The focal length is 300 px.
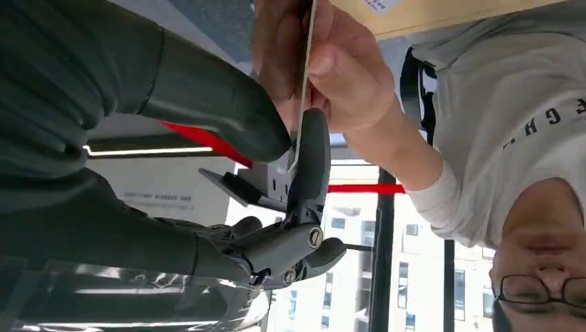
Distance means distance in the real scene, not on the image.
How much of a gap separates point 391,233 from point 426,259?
40.2 centimetres

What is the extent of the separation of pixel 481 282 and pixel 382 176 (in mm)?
1344

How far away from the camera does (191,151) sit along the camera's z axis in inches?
133.11

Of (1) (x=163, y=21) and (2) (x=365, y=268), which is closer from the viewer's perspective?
(1) (x=163, y=21)

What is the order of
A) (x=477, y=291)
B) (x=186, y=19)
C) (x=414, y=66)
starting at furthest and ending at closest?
1. (x=477, y=291)
2. (x=186, y=19)
3. (x=414, y=66)

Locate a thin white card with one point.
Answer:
(305, 69)

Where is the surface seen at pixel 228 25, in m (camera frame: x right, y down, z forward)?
(-0.371, -0.811, 1.697)

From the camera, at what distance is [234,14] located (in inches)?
63.12

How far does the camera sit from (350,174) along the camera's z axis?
359.8 cm

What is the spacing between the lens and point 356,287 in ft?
10.083

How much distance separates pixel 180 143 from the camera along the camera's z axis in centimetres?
342.7

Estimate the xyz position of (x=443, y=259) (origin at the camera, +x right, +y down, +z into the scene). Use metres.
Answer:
(1.416, 0.859, 2.809)

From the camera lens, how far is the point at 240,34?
1764 millimetres

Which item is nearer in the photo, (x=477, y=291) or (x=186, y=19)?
(x=186, y=19)

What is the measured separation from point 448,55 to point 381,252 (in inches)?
102.16

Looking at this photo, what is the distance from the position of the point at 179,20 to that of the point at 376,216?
254.6cm

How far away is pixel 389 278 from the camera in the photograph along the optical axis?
2.952 meters

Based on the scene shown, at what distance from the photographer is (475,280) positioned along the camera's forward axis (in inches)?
103.45
